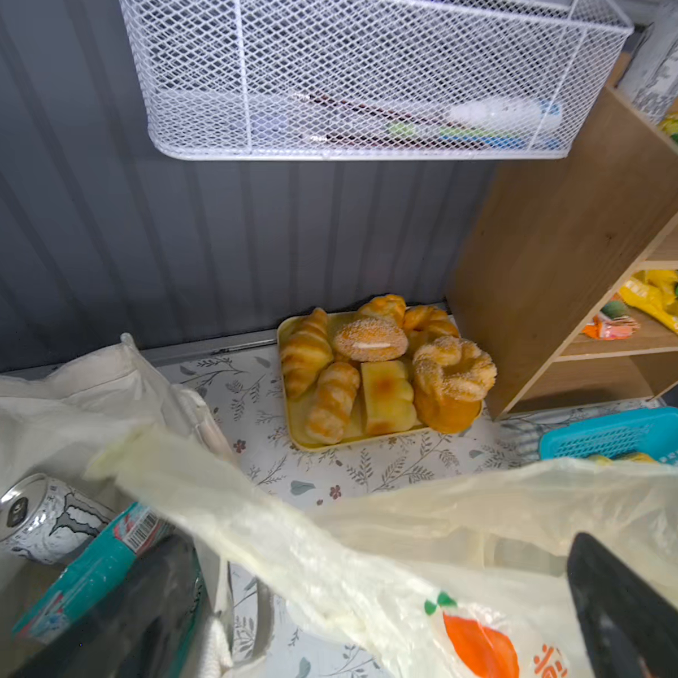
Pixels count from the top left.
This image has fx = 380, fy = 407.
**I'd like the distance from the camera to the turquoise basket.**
556 millimetres.

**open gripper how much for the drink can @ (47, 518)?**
77 millimetres.

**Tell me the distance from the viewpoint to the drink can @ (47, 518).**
317 millimetres.

